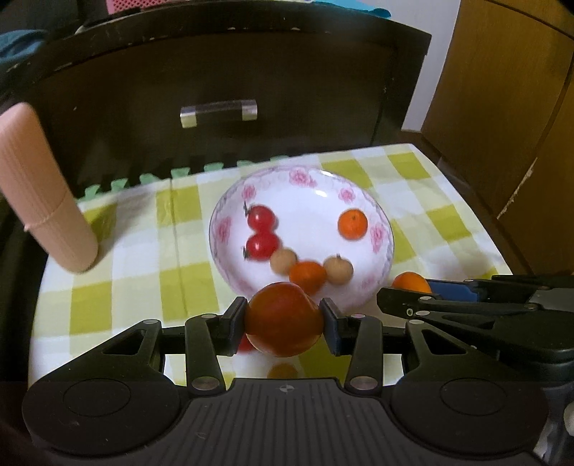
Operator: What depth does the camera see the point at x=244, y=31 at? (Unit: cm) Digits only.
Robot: 21.6
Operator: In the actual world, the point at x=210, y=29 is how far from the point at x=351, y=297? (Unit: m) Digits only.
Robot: 0.302
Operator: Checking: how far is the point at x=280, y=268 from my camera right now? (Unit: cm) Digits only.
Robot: 24.3
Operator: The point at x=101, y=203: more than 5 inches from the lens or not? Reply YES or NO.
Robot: YES
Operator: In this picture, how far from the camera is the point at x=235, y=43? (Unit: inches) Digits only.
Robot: 8.9
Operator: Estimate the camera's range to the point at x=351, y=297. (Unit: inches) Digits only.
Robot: 9.1
